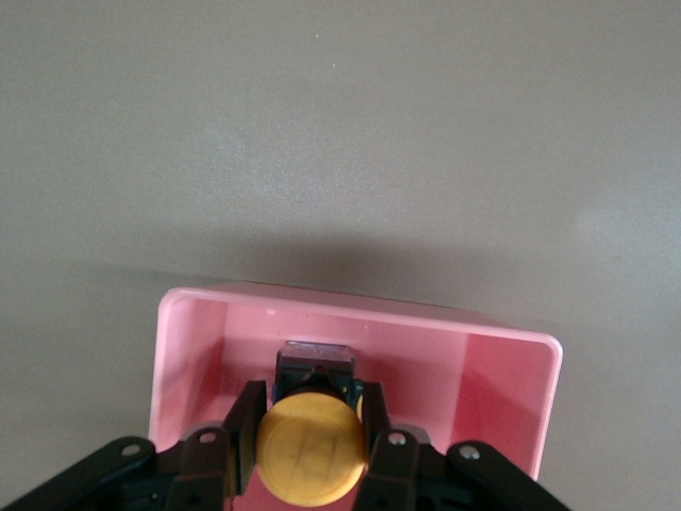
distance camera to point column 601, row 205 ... 0.218 m
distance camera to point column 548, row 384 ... 0.154 m
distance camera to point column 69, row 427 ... 0.213 m
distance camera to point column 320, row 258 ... 0.212 m
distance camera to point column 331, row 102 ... 0.206 m
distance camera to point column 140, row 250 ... 0.207 m
